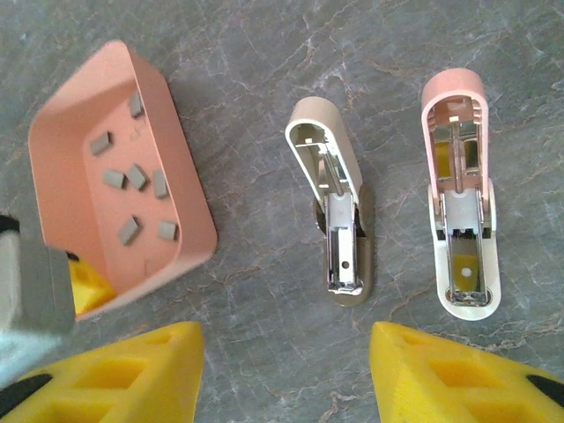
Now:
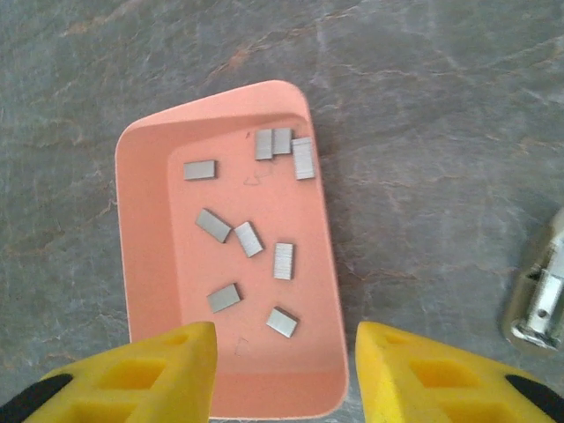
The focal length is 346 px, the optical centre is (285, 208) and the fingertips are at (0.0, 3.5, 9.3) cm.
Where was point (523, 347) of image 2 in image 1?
[342, 301]
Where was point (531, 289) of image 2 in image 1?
[327, 246]
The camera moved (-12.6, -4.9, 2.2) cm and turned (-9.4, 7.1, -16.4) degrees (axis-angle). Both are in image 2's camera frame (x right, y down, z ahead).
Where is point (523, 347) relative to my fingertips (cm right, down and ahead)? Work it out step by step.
Same point in image 1: (342, 301)
Lens distortion: small
Corrected for the turn = (342, 301) rotated by (9.4, -7.1, 16.4) degrees = (279, 248)
Shift in x = 279 - 523 = -244 px
Pixels from centre = 279 - 285 = -6 px
Depth = (focal length * move right - pixels from centre * move ahead) / shift = (346 * (-12.6) - (-6) * 2.2) / (-244) = (-4359.6 - (-13.2)) / (-244) = -4346.4 / (-244) = 17.8 cm
Right of the camera ≈ 12.4 cm
Down from the camera ≈ 7.3 cm
Offset = (right, down, depth) - fingertips = (12.4, 7.3, 17.8) - (0.0, 3.5, 9.3) = (12.4, 3.8, 8.5) cm
Between the fingers? no
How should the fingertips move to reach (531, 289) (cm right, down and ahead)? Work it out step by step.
Same point in image 1: (327, 246)
Lens distortion: small
Corrected for the turn = (327, 246) rotated by (9.4, -7.1, 16.4) degrees = (280, 194)
Shift in x = 280 - 531 = -251 px
Pixels from centre = 280 - 285 = -5 px
Depth = (focal length * move right - pixels from centre * move ahead) / shift = (346 * (-12.6) - (-5) * 2.2) / (-251) = (-4359.6 - (-11)) / (-251) = -4348.6 / (-251) = 17.3 cm
Right of the camera ≈ 12.5 cm
Down from the camera ≈ 4.1 cm
Offset = (right, down, depth) - fingertips = (12.5, 4.1, 17.3) - (0.0, 3.5, 9.3) = (12.5, 0.6, 8.0) cm
Between the fingers? no
